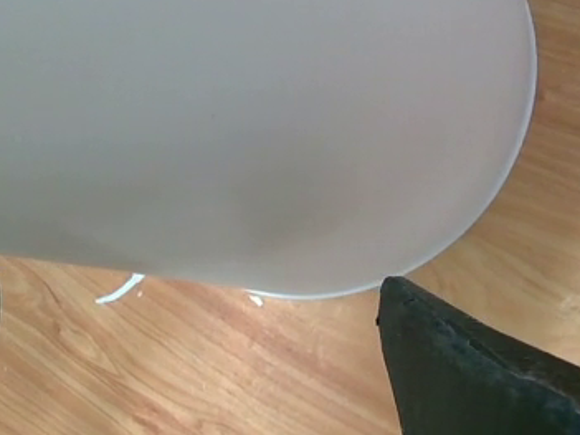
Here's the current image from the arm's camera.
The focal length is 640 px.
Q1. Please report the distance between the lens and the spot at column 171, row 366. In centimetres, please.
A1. It's roughly 29.9 cm from the lens.

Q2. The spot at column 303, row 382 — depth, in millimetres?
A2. 278 mm or so.

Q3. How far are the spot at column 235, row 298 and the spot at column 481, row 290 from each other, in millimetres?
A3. roughly 104 mm

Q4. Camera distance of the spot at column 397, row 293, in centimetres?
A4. Approximately 14.3 cm.

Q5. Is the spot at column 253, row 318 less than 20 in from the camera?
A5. yes

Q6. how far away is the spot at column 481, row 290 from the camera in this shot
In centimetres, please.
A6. 25.9 cm from the camera.

